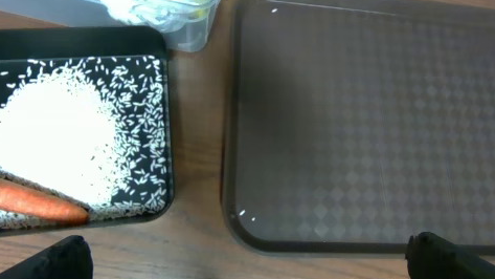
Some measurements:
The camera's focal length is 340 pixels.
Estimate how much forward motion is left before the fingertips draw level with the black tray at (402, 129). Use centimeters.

It's 26.7cm.

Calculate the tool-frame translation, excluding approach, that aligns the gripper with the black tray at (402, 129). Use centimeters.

Go 17.1cm to the right and 9.0cm down.

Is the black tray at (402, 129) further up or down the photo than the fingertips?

The black tray at (402, 129) is further up in the photo.

